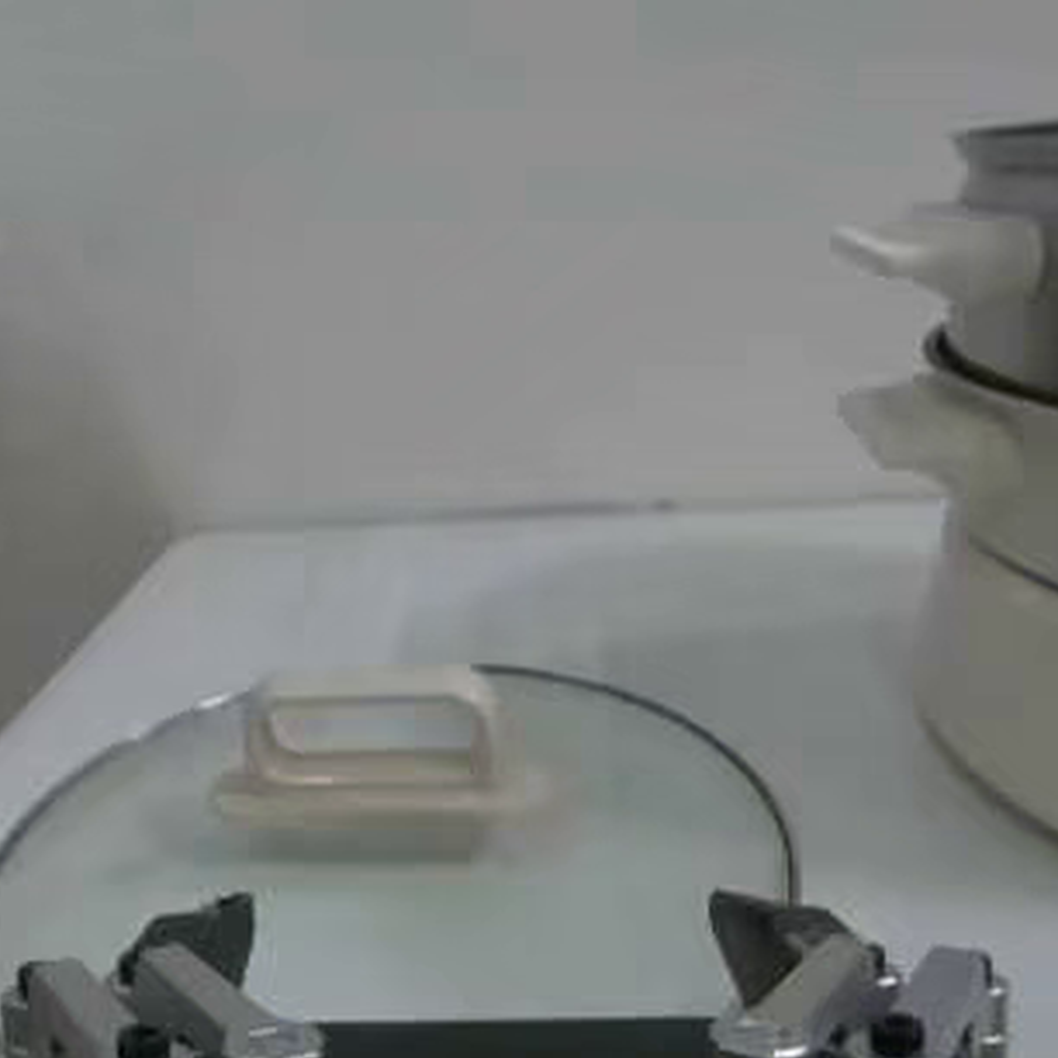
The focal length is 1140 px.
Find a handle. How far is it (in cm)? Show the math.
Pixel: (956, 250)
Edges: (841, 254), (1042, 254)
Span in pixels = 1042 - 841 = 201 px
Physical span: about 6.0 cm
Distance = focal length * physical span / span in pixels = 1140 * 6.0 / 201 = 34.0 cm
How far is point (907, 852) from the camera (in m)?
0.383
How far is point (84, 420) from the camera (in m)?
0.725
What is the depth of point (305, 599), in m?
0.630
